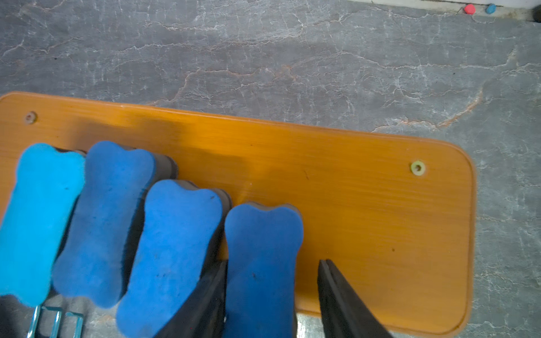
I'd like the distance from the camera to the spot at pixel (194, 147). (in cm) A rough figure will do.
11 cm.
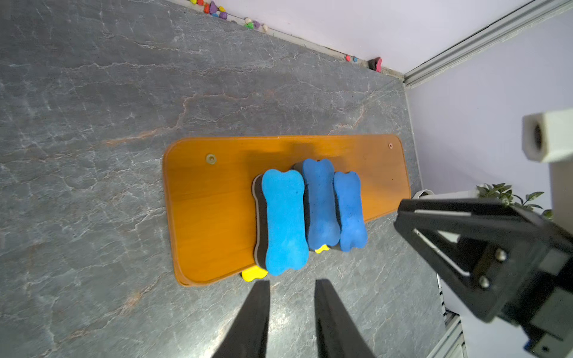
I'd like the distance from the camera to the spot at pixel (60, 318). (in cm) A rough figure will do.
19 cm.
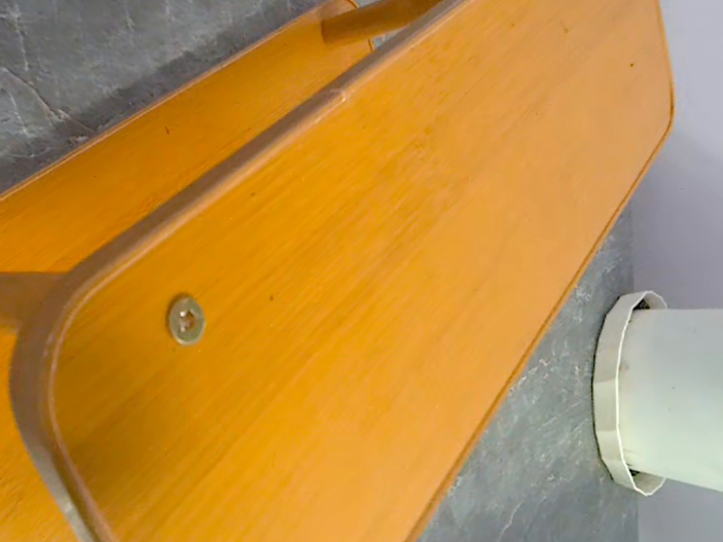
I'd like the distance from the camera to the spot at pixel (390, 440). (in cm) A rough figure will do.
17 cm.
